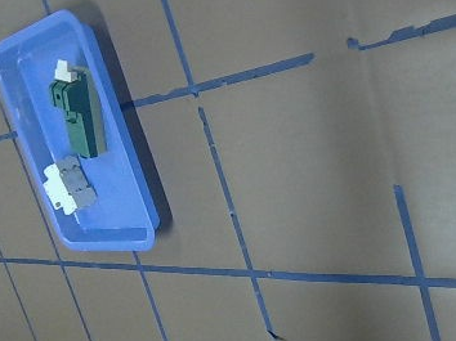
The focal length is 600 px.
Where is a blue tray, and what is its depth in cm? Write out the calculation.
Location: (121, 220)
Opposite edges: (33, 25), (113, 249)
Span in the image = √((113 - 33)² + (249 - 25)²) = 238 px
Actual span ≈ 33.4 cm
Depth = focal length × actual span / span in the image = 600 × 33.4 / 238 = 84.2 cm
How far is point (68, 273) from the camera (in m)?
1.043
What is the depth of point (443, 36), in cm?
49.1
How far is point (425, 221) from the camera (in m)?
0.562
